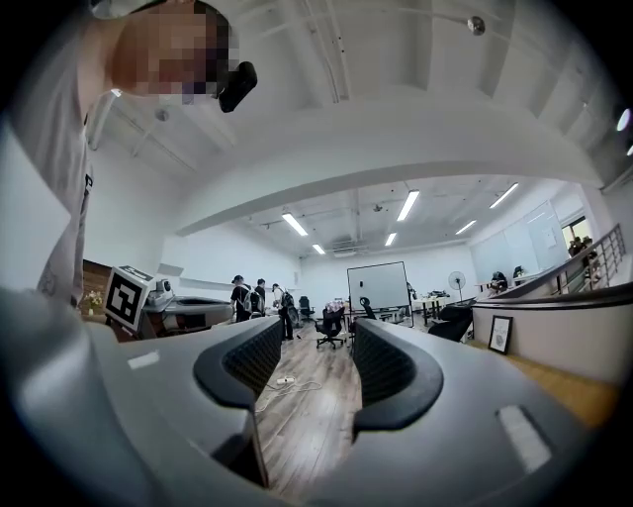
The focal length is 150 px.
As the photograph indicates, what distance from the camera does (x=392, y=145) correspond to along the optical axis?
1.152 m

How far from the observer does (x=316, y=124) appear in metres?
1.495

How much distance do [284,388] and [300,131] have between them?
3306 millimetres

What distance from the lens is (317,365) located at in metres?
2.264

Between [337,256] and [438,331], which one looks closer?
[438,331]

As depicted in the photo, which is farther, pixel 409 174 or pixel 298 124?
pixel 298 124

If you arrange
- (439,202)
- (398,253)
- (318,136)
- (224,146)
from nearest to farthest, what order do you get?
(318,136) → (224,146) → (439,202) → (398,253)

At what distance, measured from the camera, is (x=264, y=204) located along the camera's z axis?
1.532 meters

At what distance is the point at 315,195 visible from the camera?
146.4 centimetres

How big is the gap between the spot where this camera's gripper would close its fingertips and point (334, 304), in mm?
3191

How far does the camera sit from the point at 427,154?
103.1 centimetres

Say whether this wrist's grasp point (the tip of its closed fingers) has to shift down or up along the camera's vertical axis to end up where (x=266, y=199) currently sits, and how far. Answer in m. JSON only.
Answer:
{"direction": "up", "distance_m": 0.585}

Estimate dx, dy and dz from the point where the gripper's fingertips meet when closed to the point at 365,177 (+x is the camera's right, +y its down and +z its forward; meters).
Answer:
(0.454, -0.717, 1.136)

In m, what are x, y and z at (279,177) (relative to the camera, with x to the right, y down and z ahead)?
(-0.373, -0.743, 1.408)

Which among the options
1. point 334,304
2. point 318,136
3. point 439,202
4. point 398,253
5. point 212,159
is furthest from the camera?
point 398,253

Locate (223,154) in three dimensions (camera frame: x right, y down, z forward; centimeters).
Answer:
(-148.9, -153.7, 192.6)

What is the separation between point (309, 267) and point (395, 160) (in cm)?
569.6

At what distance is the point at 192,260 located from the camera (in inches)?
91.26

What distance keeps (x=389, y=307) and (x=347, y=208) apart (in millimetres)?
2816

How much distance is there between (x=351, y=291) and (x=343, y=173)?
2.557m

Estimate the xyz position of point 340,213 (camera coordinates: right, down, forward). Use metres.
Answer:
(0.763, -1.166, 4.527)

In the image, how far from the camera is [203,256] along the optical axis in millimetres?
2609

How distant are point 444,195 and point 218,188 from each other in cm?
570.8

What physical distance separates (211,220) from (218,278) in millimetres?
1773

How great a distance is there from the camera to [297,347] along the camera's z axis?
3286 mm

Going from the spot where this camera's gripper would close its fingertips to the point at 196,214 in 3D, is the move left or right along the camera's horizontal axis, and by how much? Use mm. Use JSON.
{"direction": "left", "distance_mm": 1654}

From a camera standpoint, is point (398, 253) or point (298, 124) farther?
point (398, 253)
